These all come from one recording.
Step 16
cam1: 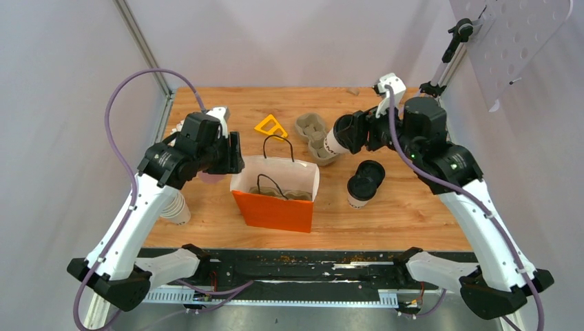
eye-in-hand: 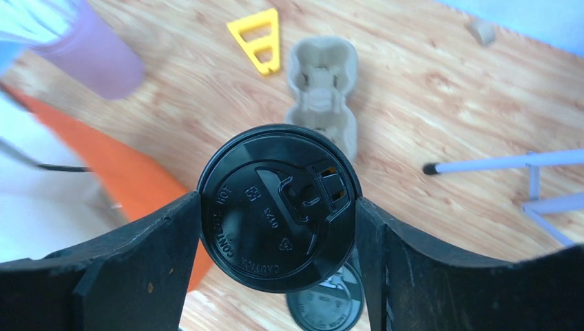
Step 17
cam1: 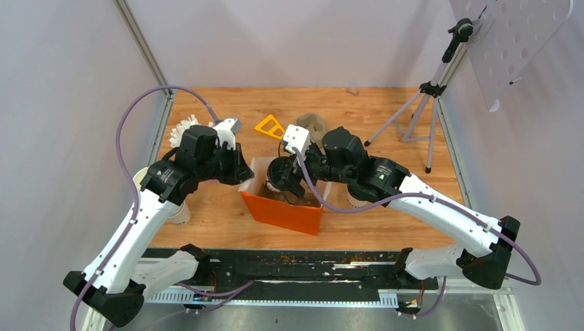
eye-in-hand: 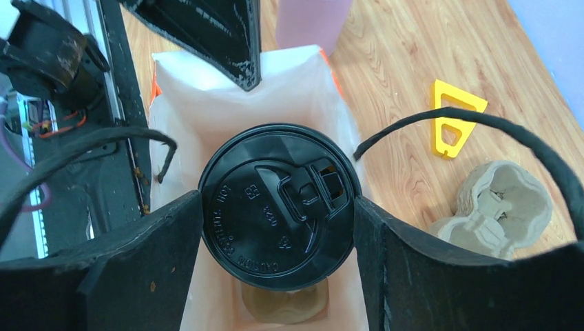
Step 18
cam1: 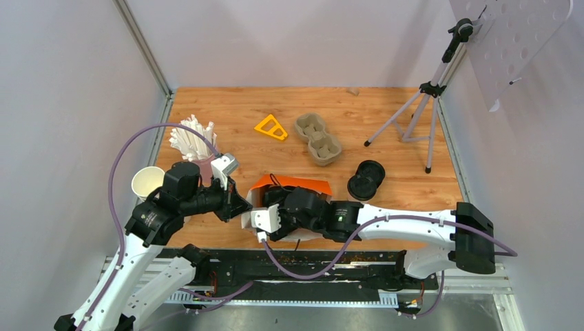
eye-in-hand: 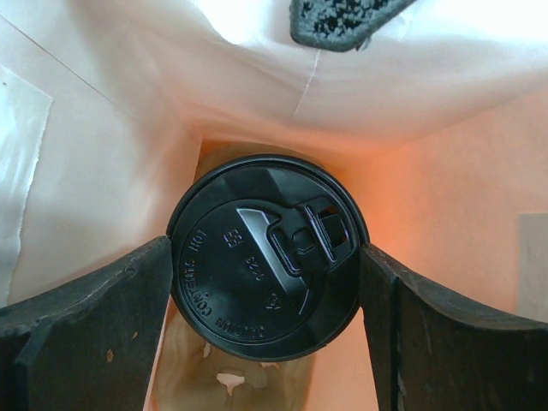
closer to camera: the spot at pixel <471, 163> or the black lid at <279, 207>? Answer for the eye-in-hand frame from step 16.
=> That's the black lid at <279, 207>.
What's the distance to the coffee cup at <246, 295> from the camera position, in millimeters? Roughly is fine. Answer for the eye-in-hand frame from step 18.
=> Its depth is about 147 millimetres.
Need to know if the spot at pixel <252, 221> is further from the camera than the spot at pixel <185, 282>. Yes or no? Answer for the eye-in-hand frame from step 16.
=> Yes
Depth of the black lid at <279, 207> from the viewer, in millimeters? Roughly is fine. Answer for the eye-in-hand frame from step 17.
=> Looks like 144 millimetres.
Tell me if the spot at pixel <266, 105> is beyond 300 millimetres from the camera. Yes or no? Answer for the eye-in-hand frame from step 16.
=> Yes
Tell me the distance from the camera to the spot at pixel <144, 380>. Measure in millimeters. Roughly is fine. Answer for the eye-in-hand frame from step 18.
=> Its depth is about 119 millimetres.
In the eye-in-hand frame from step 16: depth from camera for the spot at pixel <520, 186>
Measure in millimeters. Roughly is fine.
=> 447 millimetres or so.
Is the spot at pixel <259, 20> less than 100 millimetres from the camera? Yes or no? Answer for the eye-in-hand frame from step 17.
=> No
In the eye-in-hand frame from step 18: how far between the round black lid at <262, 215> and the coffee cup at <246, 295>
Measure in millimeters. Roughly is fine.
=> ~33 millimetres
